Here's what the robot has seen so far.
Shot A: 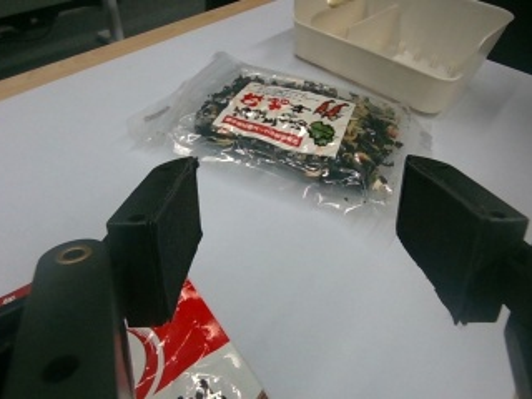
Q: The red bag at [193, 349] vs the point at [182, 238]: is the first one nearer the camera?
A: No
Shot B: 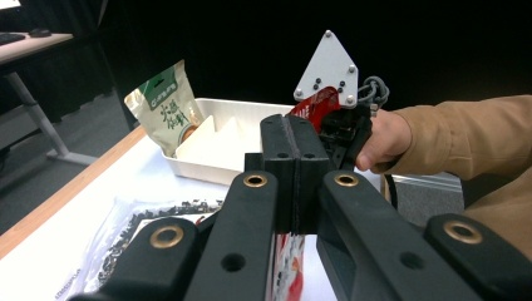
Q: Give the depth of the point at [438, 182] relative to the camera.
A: 132.2 cm
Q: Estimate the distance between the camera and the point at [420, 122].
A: 31.1 cm
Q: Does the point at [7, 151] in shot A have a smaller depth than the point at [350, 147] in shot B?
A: No
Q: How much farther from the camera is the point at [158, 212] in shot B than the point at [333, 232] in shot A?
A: 12.3 cm
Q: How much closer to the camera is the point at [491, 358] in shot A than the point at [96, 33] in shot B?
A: 103.2 cm
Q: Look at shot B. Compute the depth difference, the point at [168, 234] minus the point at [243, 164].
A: -45.0 cm
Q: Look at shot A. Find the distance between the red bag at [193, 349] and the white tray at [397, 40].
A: 48.4 cm
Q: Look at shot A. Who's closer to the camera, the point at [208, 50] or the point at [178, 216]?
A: The point at [178, 216]
